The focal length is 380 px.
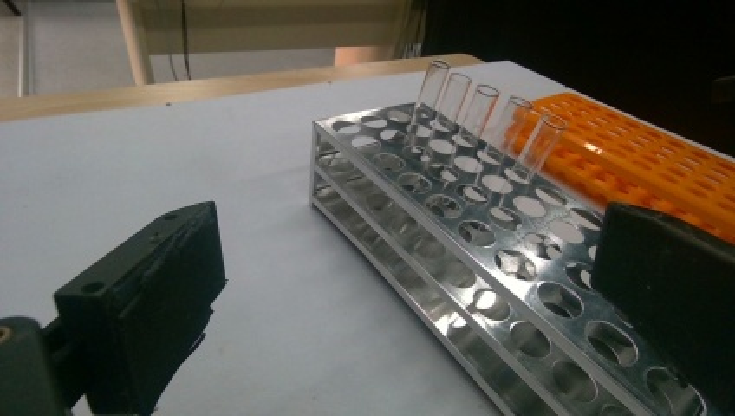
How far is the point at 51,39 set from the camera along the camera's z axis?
2173 mm

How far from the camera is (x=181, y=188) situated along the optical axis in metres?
0.29

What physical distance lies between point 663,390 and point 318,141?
220mm

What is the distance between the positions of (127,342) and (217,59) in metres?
2.47

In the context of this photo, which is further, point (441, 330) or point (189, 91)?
point (189, 91)

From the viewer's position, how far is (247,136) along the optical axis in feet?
1.19

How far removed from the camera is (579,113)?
0.41 m

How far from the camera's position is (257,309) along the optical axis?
21.5 cm

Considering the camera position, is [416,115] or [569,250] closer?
[569,250]

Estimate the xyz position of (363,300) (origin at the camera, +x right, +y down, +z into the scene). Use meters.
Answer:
(-0.001, 0.058, 0.231)

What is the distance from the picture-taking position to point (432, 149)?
244 millimetres

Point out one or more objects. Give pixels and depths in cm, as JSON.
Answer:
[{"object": "white table", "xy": [174, 174], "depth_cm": 30.1}, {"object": "orange rack", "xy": [640, 156], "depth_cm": 34.6}, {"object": "metal rack", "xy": [484, 252], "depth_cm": 17.3}]

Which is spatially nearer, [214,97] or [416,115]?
[416,115]

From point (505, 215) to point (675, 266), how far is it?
0.13 meters

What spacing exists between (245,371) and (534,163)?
0.21m

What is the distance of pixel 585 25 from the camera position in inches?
44.57

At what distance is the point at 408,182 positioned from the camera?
0.689 ft

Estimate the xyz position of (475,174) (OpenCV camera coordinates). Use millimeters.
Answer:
(67, -20, 227)
